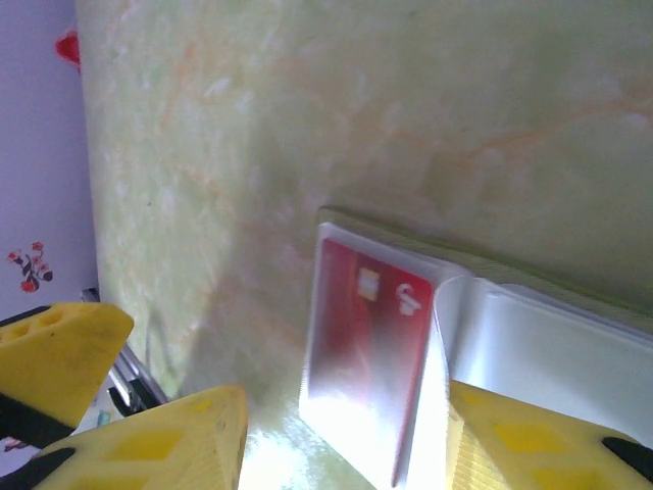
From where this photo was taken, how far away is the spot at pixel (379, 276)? about 14.1 cm
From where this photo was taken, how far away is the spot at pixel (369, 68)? about 14.7 cm
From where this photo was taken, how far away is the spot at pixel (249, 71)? about 20.2 cm
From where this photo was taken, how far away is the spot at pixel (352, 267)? about 15.1 cm
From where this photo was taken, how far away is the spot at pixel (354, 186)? about 16.1 cm
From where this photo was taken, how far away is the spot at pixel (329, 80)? about 16.3 cm
